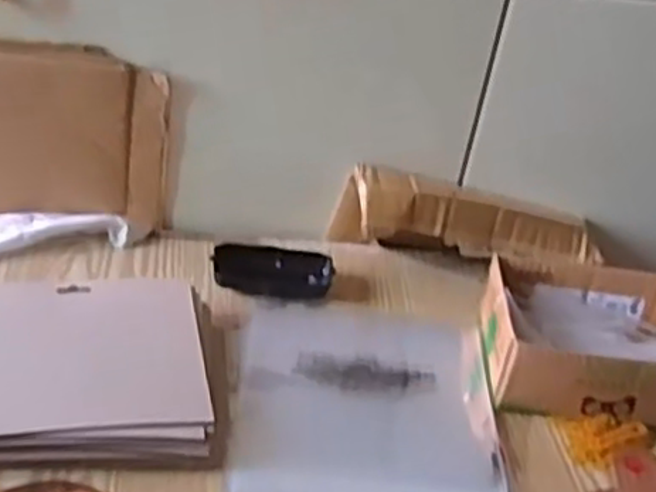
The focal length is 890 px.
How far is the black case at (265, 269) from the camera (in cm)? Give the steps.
Endpoints: (212, 265), (332, 281)
Real span ≈ 11.4 cm
Apparent span = √((332 - 212)² + (281 - 265)²) = 121 px
Depth = focal length · real span / apparent span = 890 · 11.4 / 121 = 83.9 cm
